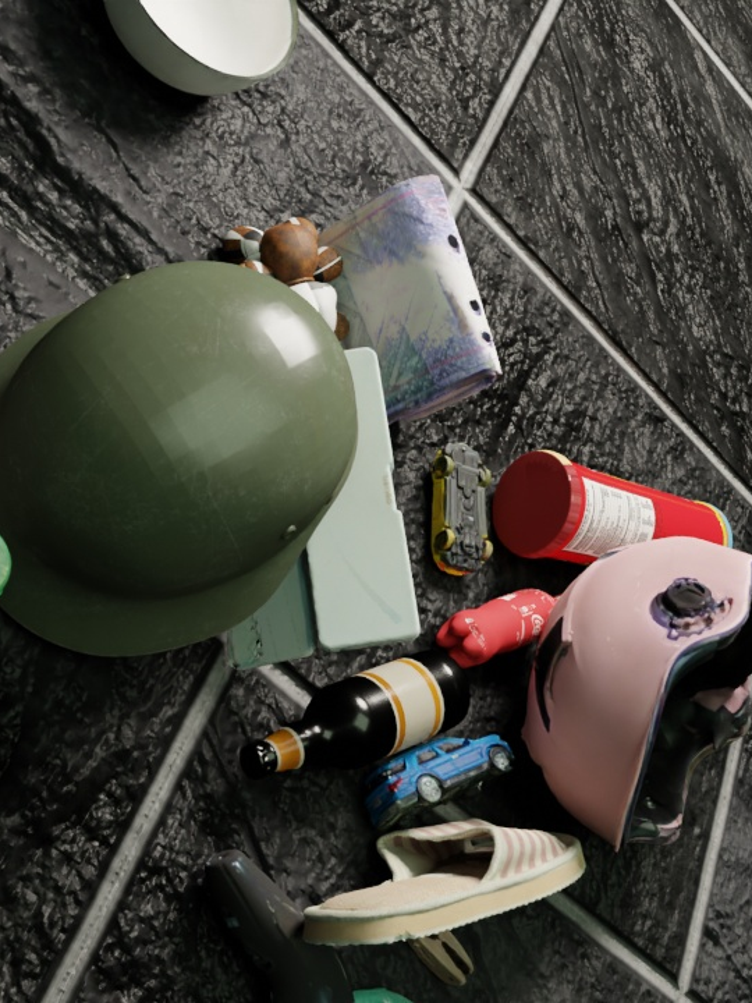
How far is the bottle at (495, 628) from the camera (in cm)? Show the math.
Edge pixels: (442, 648), (555, 598)
Real span across the view: about 9.6 cm
Span in the image = sqrt((555 - 442)^2 + (648 - 598)^2) = 124 px
Focal length: about 1280 px
Distance = focal length * real span / span in the image = 1280 * 9.6 / 124 = 99.1 cm
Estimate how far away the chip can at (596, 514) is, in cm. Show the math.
Edge pixels: (491, 501), (729, 525)
Real span across the view: about 20.1 cm
Span in the image = sqrt((729 - 491)^2 + (525 - 501)^2) = 239 px
Distance = focal length * real span / span in the image = 1280 * 20.1 / 239 = 107.6 cm
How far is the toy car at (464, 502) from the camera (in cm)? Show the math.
Edge pixels: (461, 443), (460, 577)
Real span across the view: about 10.5 cm
Span in the image = sqrt((461 - 460)^2 + (577 - 443)^2) = 134 px
Distance = focal length * real span / span in the image = 1280 * 10.5 / 134 = 100.3 cm
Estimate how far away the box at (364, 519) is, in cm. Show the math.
Edge pixels: (345, 350), (392, 643)
Real span across the view: about 19.5 cm
Span in the image = sqrt((392 - 345)^2 + (643 - 350)^2) = 297 px
Distance = focal length * real span / span in the image = 1280 * 19.5 / 297 = 84.0 cm
